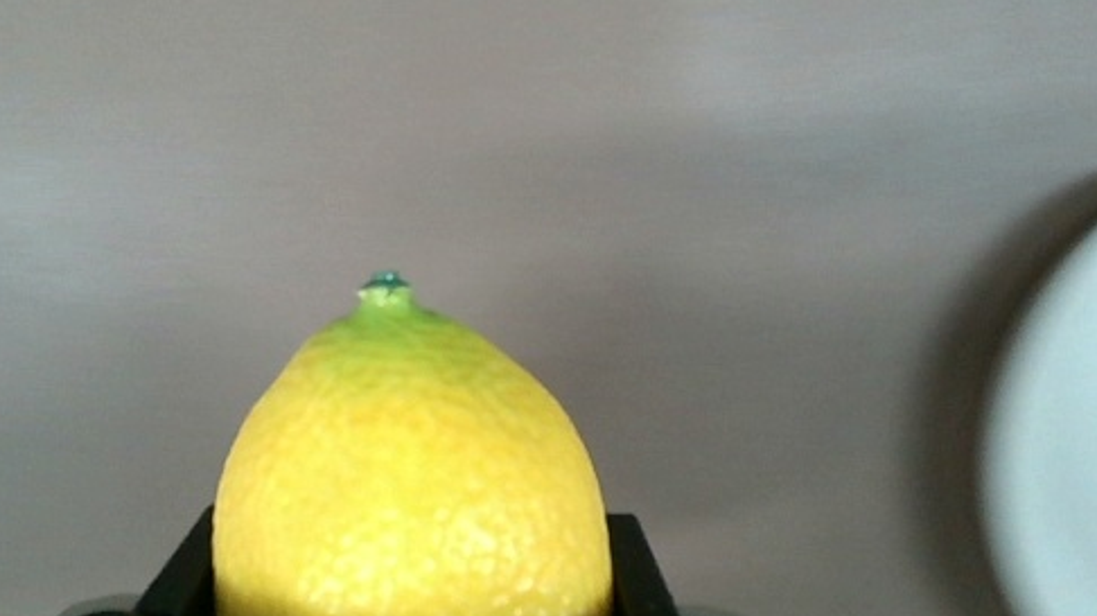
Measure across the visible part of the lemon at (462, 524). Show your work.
Actual size ≈ 5.6 cm
Edges: (215, 524), (603, 524)
Apparent size = 603 − 215 = 388 px
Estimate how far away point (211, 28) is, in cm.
26.1
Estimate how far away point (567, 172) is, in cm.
27.2
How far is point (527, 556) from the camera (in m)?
0.113
